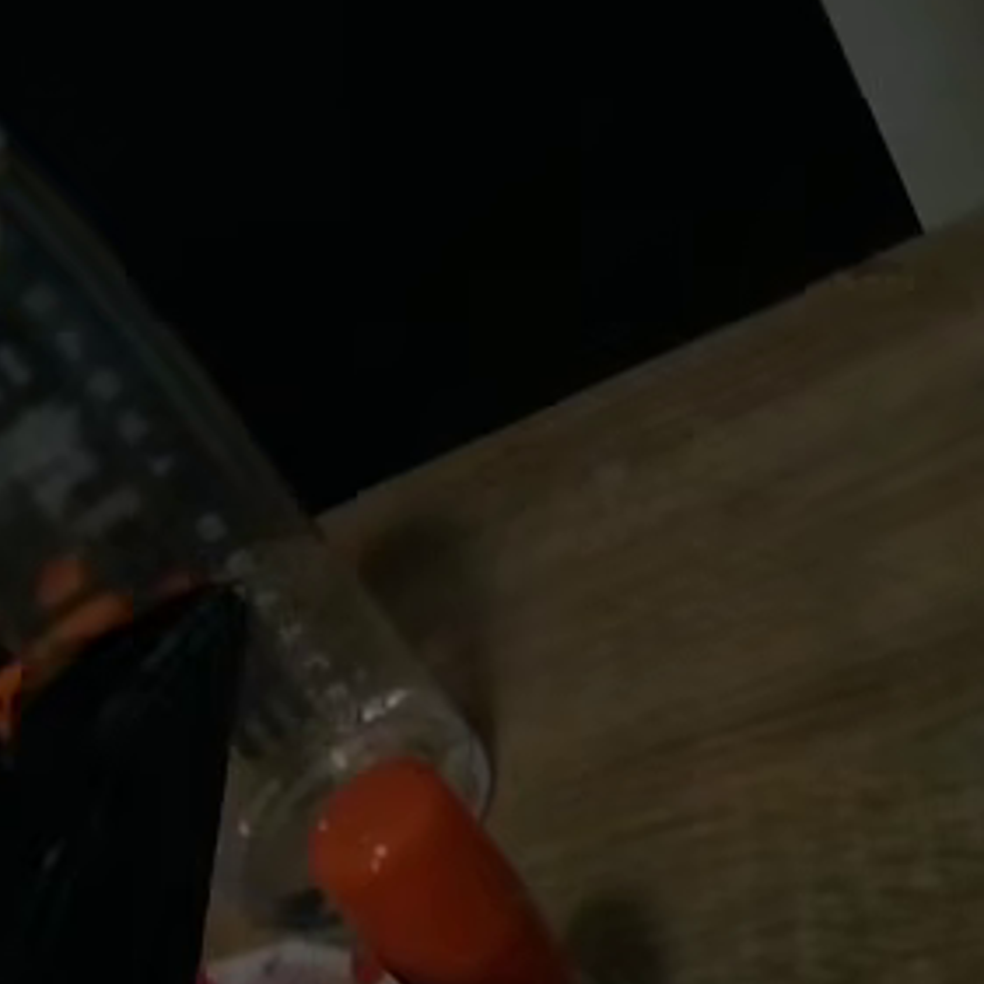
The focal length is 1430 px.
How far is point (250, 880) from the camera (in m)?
0.373
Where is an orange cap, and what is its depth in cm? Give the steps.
Location: (407, 859)
Opposite edges: (384, 959), (509, 863)
Size in the image = sqrt((509 - 384)**2 + (959 - 863)**2) = 158 px
Physical size ~ 2.7 cm
Depth = focal length * physical size / size in the image = 1430 * 2.7 / 158 = 24.4 cm
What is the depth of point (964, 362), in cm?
46.1
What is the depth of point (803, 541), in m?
0.426
